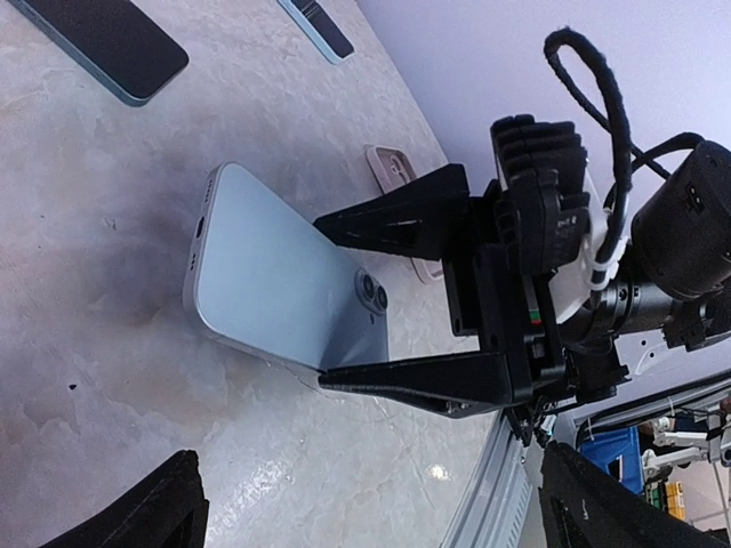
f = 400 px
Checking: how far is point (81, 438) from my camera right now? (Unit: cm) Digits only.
12.2
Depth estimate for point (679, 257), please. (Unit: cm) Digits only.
14.3
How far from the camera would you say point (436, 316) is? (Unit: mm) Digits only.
391
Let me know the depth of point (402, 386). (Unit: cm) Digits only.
16.0
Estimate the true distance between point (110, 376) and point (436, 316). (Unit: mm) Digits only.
305
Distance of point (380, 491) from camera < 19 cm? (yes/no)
no
